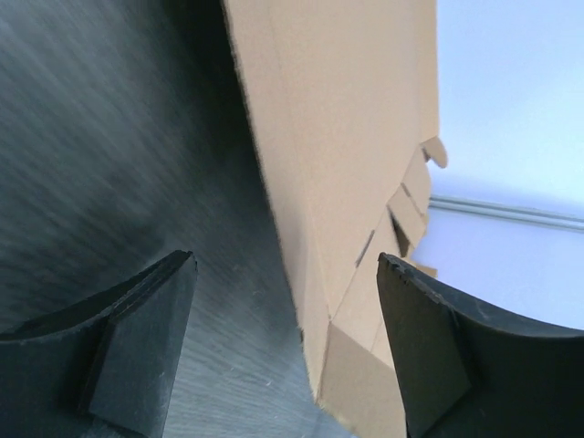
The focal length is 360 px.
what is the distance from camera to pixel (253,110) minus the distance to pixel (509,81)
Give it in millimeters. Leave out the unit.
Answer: -516
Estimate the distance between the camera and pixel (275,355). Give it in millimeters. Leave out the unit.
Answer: 281
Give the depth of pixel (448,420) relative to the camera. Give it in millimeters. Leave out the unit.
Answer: 90
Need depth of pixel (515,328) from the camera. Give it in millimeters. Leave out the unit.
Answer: 74
